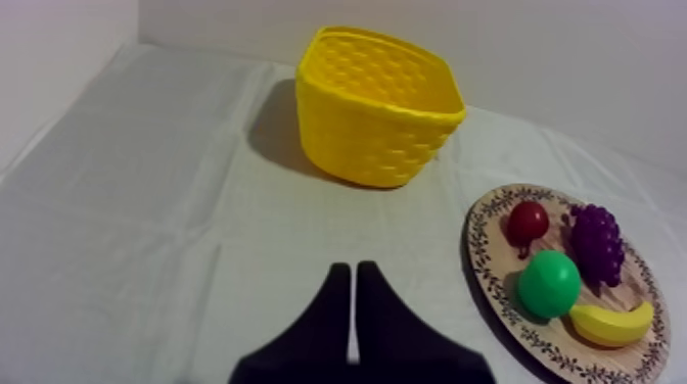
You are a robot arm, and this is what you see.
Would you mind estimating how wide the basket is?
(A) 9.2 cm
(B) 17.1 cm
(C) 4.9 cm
(B) 17.1 cm
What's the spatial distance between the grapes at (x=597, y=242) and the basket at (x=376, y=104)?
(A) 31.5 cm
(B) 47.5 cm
(A) 31.5 cm
